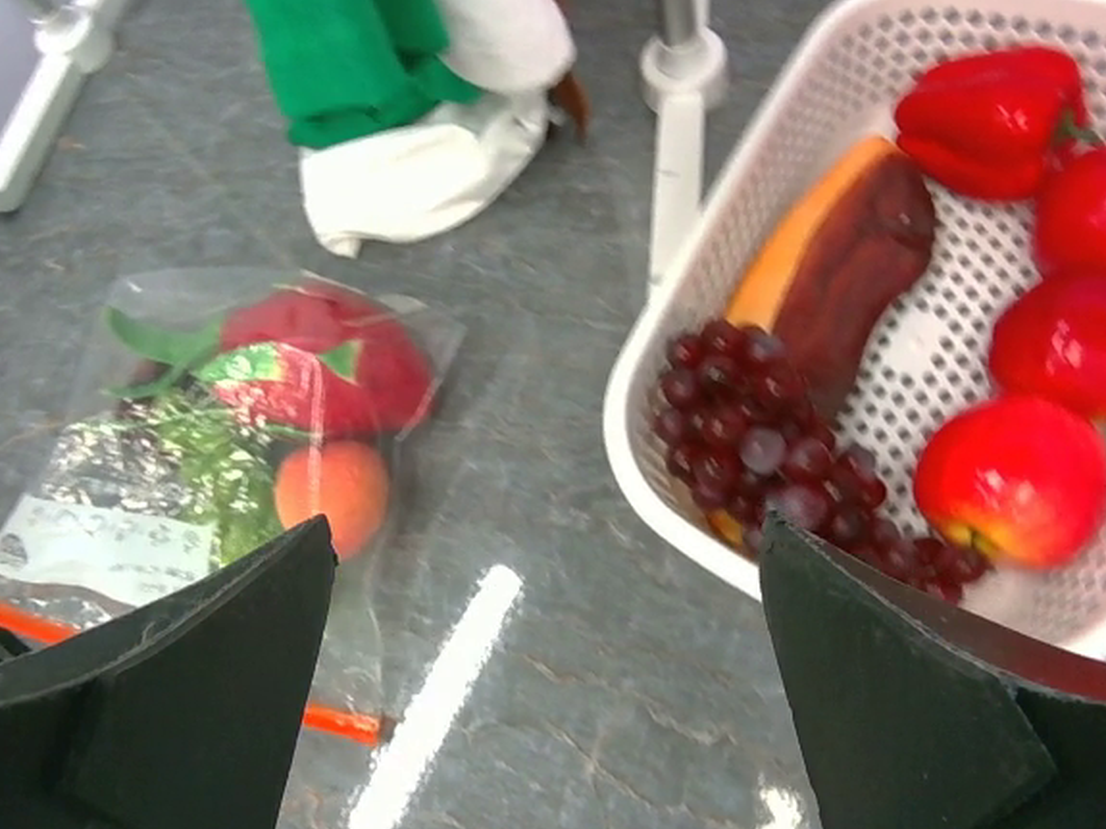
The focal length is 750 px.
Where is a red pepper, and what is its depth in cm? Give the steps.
Position in the image: (989, 114)
Edge pixels: (934, 66), (1054, 155)
Size in the image = √((1054 - 934)² + (155 - 66)²) = 149 px
Real size ≈ 8.5 cm
Distance from the camera = focal length · real size / size in the image = 750 · 8.5 / 149 = 42.8 cm
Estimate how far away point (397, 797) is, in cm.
40.8
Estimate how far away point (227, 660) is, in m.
0.101
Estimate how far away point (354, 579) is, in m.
0.456
